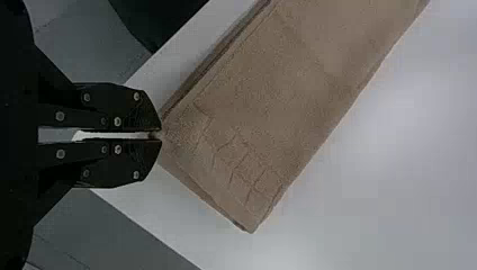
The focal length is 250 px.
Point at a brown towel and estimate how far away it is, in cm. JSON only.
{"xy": [253, 113], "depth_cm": 27.0}
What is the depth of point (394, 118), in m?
0.35
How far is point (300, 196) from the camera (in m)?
0.31
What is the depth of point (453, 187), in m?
0.39
